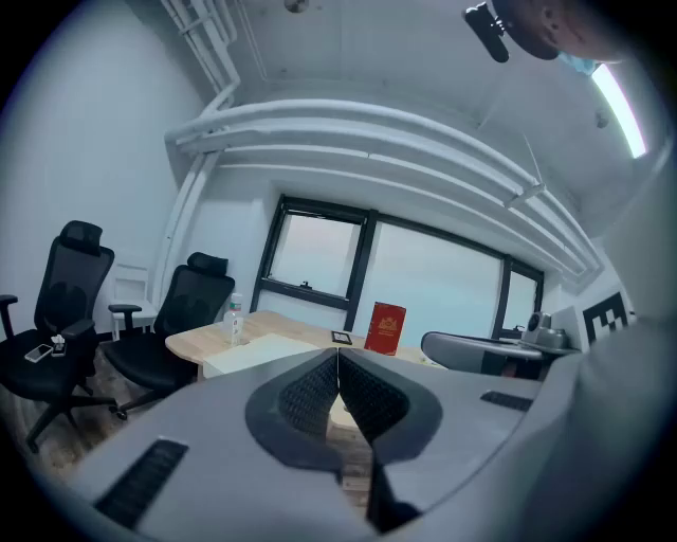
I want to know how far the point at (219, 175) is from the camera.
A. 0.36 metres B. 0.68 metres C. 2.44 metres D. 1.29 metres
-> D
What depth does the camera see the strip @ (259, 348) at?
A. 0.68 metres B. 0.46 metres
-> B
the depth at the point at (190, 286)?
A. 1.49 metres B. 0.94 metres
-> B
